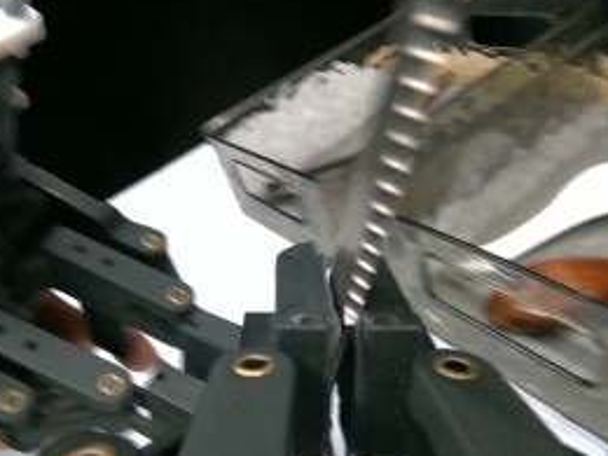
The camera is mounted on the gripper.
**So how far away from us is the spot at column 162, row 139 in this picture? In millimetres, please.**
709 millimetres.

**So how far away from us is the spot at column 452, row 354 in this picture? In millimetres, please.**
72 millimetres.

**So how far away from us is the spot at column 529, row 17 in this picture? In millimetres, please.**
417 millimetres.

